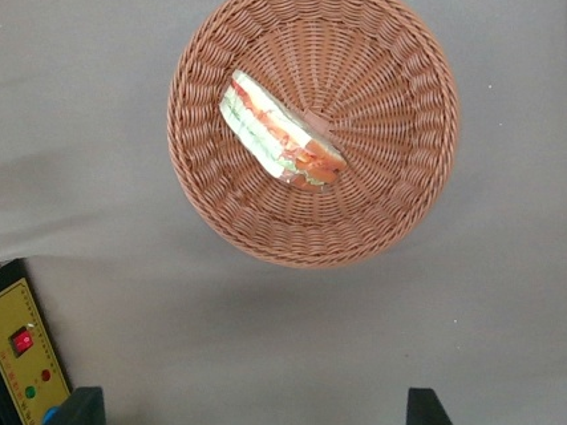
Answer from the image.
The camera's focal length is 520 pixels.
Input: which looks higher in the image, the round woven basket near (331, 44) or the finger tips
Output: The round woven basket near (331, 44) is higher in the image.
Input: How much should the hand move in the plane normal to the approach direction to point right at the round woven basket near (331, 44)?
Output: In the tool frame, pointing the fingers straight at the round woven basket near (331, 44) calls for a shift of 4.9 cm right and 18.2 cm up.
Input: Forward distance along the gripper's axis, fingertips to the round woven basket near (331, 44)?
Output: The round woven basket near (331, 44) is 40.8 cm ahead.
